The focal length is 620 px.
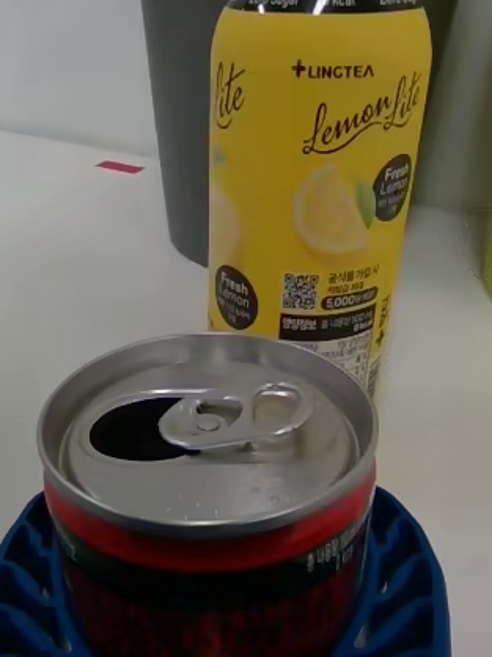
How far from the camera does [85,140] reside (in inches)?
23.37

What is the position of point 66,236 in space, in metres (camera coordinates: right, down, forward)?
(-0.124, -0.064, 0.417)

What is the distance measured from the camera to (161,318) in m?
0.33

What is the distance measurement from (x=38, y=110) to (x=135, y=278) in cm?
33.4

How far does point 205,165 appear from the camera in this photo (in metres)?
0.34

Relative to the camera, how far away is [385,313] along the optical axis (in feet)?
0.66

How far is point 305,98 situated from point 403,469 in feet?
0.50

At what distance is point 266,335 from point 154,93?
229 mm

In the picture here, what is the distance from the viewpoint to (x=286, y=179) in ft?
0.54

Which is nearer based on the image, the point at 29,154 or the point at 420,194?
the point at 420,194

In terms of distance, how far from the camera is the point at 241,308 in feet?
0.63

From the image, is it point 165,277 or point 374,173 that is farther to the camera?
point 165,277

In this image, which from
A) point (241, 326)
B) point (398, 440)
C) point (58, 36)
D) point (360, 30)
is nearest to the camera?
point (360, 30)

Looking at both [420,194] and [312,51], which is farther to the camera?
[420,194]

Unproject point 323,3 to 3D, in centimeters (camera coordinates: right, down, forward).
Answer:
(1.9, -8.0, 14.6)

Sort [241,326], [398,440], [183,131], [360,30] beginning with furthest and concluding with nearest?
[183,131] → [398,440] → [241,326] → [360,30]

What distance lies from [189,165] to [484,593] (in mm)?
255

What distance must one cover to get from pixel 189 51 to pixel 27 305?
0.16 m

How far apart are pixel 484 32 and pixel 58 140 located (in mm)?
406

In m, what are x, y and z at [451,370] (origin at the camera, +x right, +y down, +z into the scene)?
(0.098, 0.019, 0.302)

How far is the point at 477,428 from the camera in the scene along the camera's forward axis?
26.8 centimetres

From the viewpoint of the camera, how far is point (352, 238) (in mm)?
174

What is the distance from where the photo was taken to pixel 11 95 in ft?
1.99
